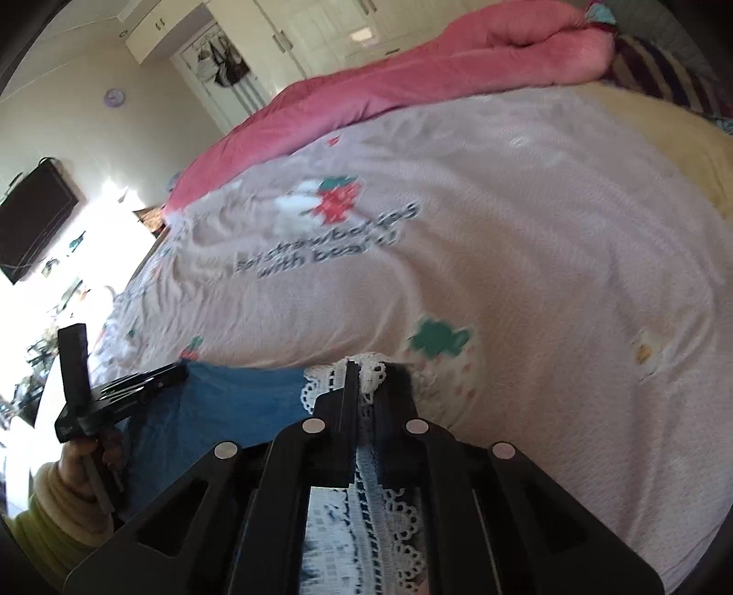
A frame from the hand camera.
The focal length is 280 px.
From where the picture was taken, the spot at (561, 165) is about 7.7 inches away.
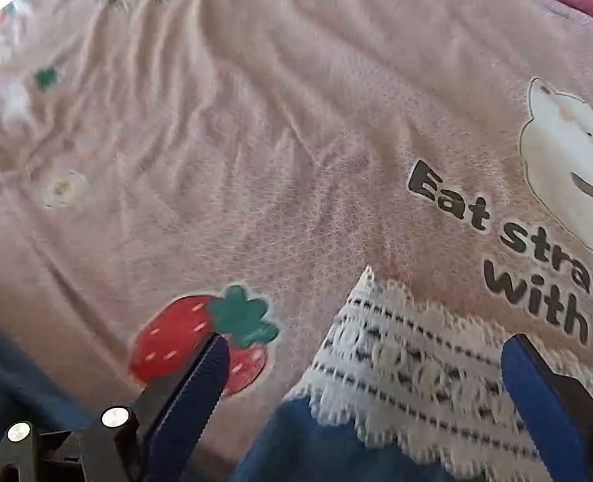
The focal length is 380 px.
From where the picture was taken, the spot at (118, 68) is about 10.9 inches away.
